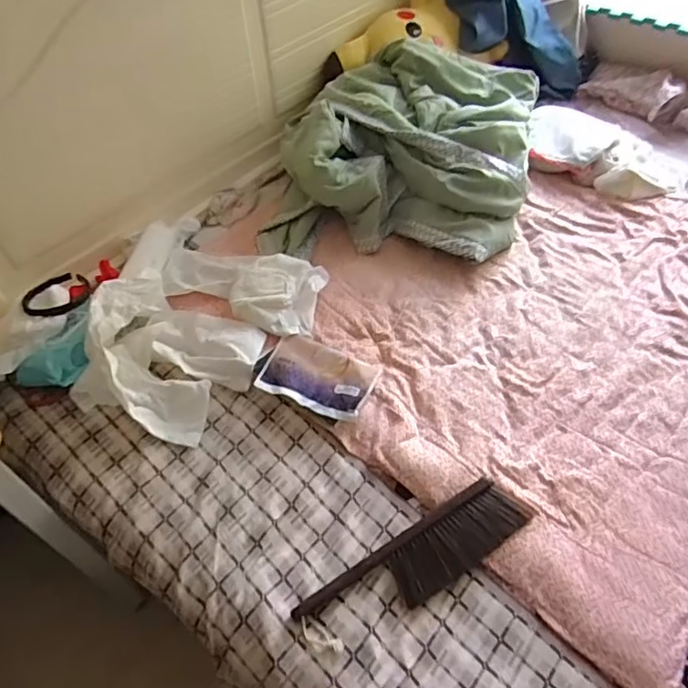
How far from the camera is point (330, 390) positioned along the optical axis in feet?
3.252

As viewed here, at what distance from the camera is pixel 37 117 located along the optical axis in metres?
1.004

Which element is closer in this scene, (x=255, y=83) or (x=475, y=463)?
(x=475, y=463)

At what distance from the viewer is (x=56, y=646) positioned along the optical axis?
1228 mm

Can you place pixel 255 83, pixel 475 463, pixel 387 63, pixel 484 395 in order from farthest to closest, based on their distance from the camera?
pixel 387 63 > pixel 255 83 > pixel 484 395 > pixel 475 463

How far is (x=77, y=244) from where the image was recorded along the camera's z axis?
1.150 metres

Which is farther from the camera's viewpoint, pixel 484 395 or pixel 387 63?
pixel 387 63

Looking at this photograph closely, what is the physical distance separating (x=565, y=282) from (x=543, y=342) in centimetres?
19.6

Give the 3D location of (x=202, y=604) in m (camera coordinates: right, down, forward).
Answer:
(-0.206, 0.379, 0.811)

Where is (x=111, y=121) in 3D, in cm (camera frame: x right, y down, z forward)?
(-46.0, -44.0, 110.5)

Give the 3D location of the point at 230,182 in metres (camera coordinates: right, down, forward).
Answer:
(-0.286, -0.407, 1.403)

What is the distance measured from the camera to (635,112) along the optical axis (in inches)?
63.99

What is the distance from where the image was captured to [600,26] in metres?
1.686

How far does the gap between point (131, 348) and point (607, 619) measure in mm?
888

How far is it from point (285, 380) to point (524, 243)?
674 millimetres

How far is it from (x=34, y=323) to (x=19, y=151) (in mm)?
312

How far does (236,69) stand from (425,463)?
0.981 metres

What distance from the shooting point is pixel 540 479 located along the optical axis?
90.5cm

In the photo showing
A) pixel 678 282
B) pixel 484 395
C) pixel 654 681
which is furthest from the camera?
pixel 678 282

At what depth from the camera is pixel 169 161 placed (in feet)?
4.089

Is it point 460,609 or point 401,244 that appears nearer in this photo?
point 460,609

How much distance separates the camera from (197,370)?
1.039 meters

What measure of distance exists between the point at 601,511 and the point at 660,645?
0.190 metres
